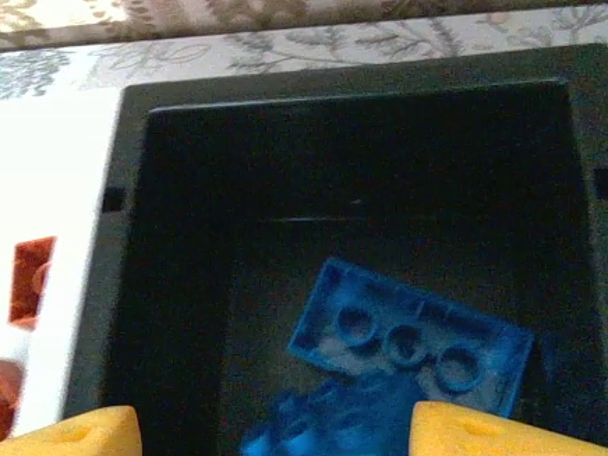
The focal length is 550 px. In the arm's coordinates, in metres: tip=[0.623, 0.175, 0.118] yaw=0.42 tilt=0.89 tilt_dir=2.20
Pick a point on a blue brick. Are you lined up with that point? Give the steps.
Blue brick: pixel (366, 322)
Where the gripper would land if lowered straight down: (314, 441)
Offset right in the image: about 0.011 m
Offset up in the image: about 0.035 m
Image right, in the arm's axes = (cos(yaw), sin(yaw)) = (cos(0.42), sin(0.42)) = (0.913, 0.408)
Image up, in the arm's axes = (-sin(yaw), cos(yaw)) = (-0.408, 0.913)
Move = offset right * image right + offset up * image up = 0.011 * (0.913, 0.408) + 0.035 * (-0.408, 0.913) = (-0.004, 0.036) m
Goal = tip + move = (0.623, 0.175) + (-0.004, 0.036) = (0.619, 0.211) m
Length of the move = sqrt((-0.004)^2 + 0.036^2) = 0.036 m
Lined up (within 0.02 m)? 0.036 >= 0.02, so no
